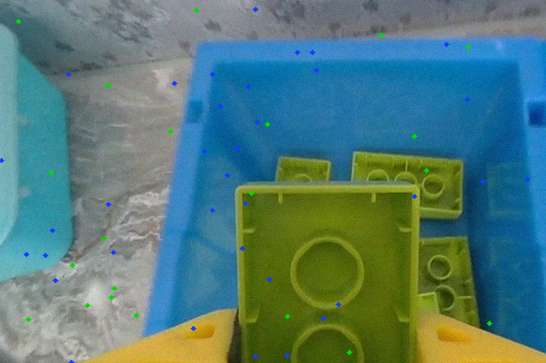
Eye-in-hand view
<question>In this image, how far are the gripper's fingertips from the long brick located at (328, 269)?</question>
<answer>Around 0.019 m</answer>
